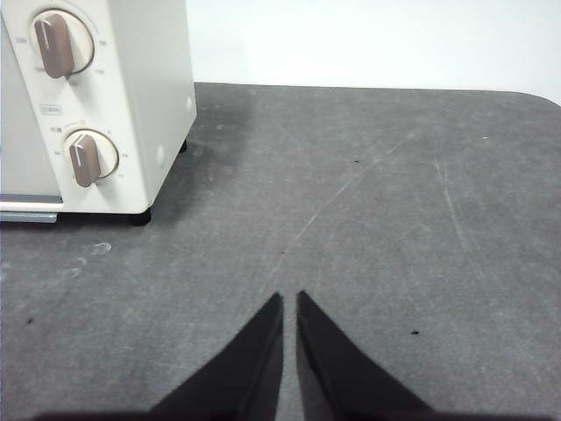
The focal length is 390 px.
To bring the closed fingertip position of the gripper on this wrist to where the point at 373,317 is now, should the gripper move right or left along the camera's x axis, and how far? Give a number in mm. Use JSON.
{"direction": "right", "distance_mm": 57}

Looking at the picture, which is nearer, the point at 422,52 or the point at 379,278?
the point at 379,278

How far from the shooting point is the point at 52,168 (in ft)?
0.948

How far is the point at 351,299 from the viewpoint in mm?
281

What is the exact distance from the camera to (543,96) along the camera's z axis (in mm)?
695

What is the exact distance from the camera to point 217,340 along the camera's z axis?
247 millimetres

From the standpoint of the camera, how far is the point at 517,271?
313 mm

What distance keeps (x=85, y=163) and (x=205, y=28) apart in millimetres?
461

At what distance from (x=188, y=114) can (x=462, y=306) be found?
0.314m

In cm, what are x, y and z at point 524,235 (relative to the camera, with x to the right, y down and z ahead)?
(21.1, 2.3, 35.4)

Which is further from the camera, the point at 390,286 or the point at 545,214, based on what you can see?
the point at 545,214

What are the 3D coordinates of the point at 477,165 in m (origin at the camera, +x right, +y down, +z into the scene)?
(0.222, -0.052, 0.465)

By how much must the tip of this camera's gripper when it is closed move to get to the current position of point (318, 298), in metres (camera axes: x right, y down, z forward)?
(0.021, 0.034, 0.157)

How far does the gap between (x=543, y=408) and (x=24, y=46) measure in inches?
14.50

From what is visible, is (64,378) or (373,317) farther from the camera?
(373,317)

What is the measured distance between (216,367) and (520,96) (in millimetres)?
782

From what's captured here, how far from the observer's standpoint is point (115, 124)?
26.8 cm

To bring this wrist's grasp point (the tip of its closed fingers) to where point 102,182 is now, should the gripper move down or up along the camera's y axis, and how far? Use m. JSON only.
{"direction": "up", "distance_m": 0.049}

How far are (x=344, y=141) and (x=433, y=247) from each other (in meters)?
0.217

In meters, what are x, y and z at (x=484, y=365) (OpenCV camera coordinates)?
(0.119, 0.095, 0.241)

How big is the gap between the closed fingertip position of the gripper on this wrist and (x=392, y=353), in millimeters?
150

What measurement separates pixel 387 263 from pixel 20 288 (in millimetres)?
268

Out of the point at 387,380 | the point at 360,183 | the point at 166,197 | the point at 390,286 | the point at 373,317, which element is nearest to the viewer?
the point at 387,380

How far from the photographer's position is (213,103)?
1.962ft

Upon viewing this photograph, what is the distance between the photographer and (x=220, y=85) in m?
0.674

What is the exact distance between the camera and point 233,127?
0.528 m

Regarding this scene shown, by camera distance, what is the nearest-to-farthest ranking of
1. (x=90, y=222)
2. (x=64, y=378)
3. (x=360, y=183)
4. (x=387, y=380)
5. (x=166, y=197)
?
1. (x=387, y=380)
2. (x=64, y=378)
3. (x=90, y=222)
4. (x=166, y=197)
5. (x=360, y=183)
